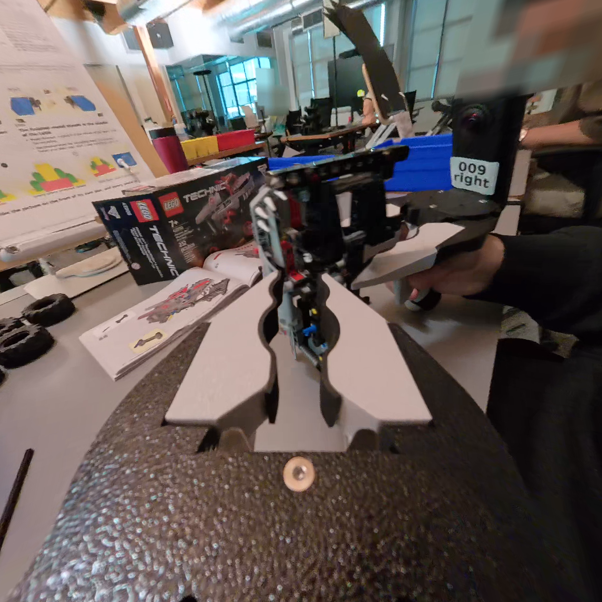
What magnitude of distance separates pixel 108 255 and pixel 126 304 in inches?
9.83

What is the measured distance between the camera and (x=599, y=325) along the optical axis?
0.23m

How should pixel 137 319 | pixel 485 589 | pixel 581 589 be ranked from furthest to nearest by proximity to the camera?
pixel 137 319, pixel 581 589, pixel 485 589

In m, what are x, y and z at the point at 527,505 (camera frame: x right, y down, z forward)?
(0.142, 0.128, 0.158)

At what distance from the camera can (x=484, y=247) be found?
0.746 ft

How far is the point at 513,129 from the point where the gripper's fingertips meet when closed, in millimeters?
193

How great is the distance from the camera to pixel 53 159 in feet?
1.26

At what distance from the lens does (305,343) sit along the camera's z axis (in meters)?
0.19

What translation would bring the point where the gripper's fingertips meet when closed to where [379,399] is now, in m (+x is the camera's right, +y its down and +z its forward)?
(0.021, 0.041, -0.084)

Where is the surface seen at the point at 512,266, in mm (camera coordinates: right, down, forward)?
(197, -32, 236)

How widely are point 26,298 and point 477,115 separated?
68.9cm

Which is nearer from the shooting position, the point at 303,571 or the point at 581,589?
the point at 303,571

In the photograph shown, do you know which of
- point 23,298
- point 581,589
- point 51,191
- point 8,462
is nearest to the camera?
point 581,589

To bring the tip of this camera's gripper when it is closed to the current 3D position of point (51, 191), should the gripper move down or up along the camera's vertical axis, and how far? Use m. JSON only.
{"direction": "up", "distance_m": 0.150}

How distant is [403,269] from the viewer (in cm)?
17.3

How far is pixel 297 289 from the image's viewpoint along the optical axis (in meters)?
0.16

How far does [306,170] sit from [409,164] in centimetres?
63.1

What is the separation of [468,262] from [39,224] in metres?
0.55

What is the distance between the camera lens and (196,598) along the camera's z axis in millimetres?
37

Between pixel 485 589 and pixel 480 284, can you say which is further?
pixel 480 284

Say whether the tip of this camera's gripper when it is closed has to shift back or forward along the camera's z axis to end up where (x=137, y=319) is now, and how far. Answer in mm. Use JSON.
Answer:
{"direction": "forward", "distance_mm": 196}

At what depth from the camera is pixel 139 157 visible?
1.515 ft

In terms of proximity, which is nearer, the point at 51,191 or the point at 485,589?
the point at 485,589

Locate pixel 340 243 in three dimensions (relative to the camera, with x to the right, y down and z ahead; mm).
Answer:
(23, -34, 147)

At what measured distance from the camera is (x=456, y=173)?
0.758ft

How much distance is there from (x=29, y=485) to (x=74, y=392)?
8.7 centimetres

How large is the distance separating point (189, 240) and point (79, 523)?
1.394ft
